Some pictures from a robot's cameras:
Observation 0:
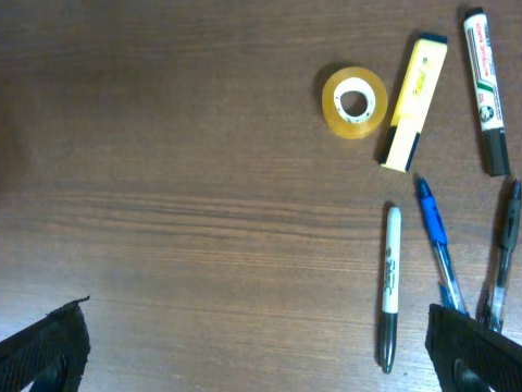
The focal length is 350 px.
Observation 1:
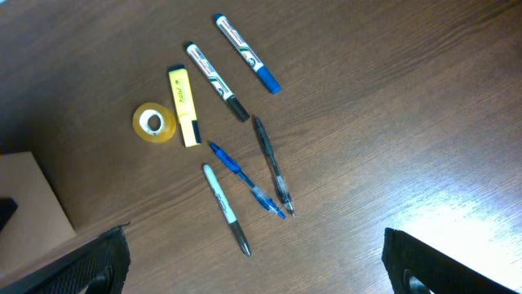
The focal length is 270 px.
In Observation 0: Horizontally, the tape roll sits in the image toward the right.
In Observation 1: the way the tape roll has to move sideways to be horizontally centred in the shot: right.
